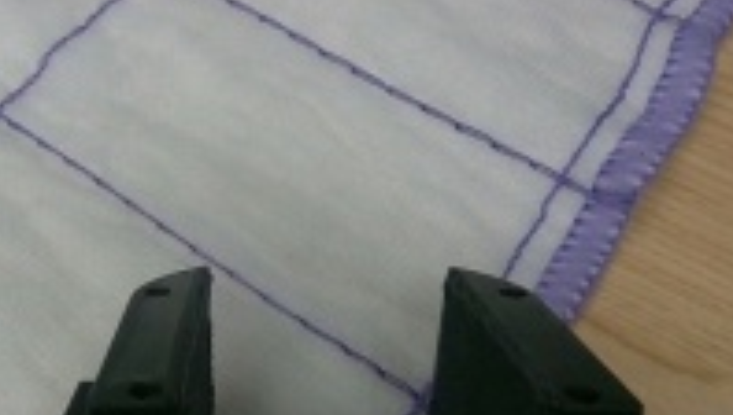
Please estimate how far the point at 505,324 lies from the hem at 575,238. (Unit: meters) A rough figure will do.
roughly 0.05 meters
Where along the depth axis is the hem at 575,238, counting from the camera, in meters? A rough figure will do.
roughly 0.13 meters
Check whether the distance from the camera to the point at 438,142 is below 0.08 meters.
no
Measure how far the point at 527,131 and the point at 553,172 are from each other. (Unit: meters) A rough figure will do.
roughly 0.01 meters
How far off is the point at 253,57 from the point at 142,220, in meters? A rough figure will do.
roughly 0.04 meters
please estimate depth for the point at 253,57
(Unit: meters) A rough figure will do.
roughly 0.15 meters
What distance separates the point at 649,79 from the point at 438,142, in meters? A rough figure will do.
roughly 0.04 meters
